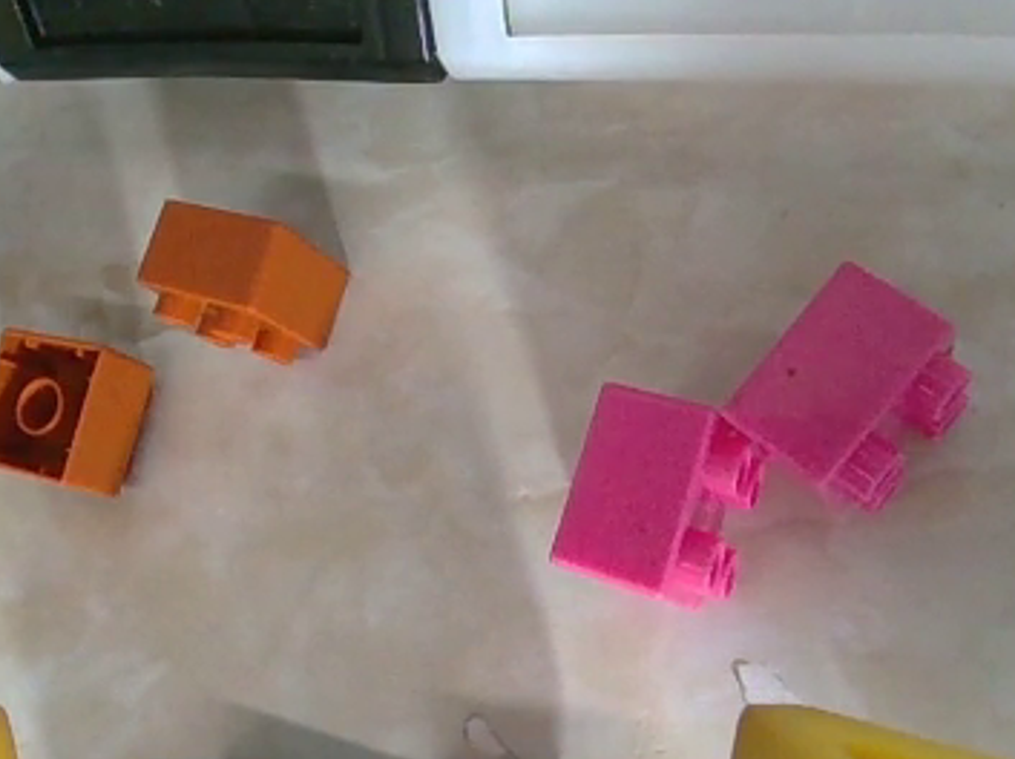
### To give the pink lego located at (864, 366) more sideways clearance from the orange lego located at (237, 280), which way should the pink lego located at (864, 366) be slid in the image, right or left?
right

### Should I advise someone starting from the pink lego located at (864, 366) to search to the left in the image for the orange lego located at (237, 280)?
yes

